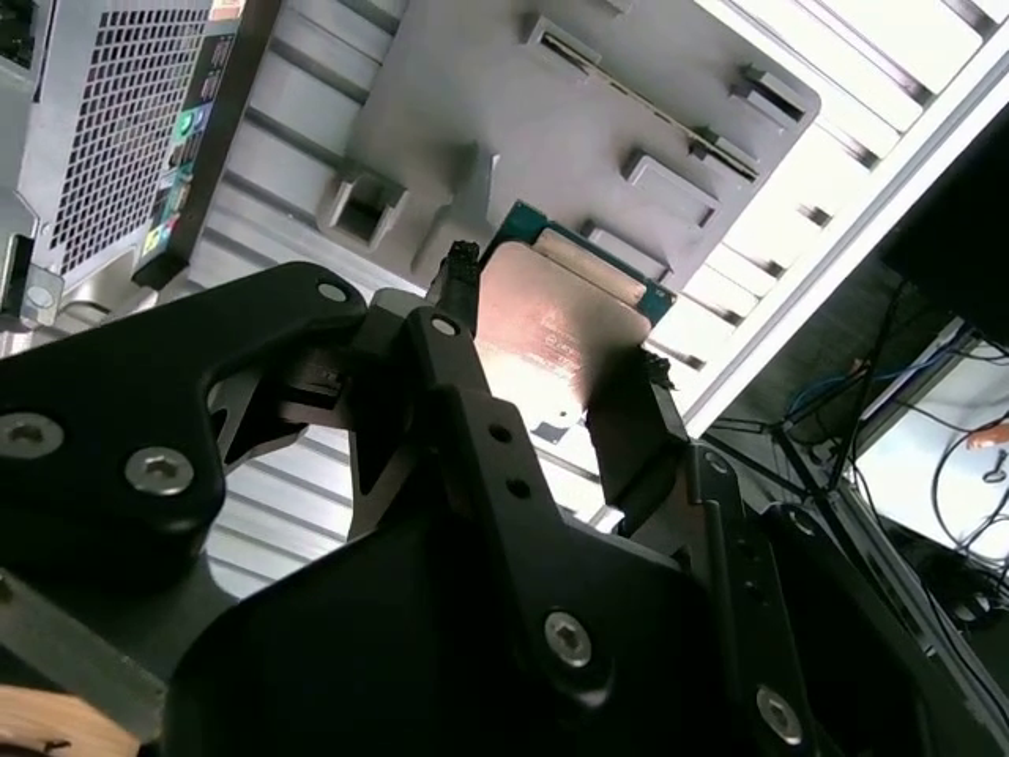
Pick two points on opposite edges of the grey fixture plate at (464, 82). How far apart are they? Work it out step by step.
Physical size ≈ 24.7 cm
Edges: (351, 140), (791, 145)
Apparent size = √((791 - 351)² + (145 - 140)²) = 440 px
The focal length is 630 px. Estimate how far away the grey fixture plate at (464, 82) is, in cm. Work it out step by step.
Distance from the camera = focal length · physical size / apparent size = 630 · 24.7 / 440 = 35.4 cm
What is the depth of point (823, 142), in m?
0.354
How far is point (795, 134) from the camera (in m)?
0.345
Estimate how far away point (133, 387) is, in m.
0.071
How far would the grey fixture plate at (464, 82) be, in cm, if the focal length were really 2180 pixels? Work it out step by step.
Distance from the camera = focal length · physical size / apparent size = 2180 · 24.7 / 440 = 122.4 cm
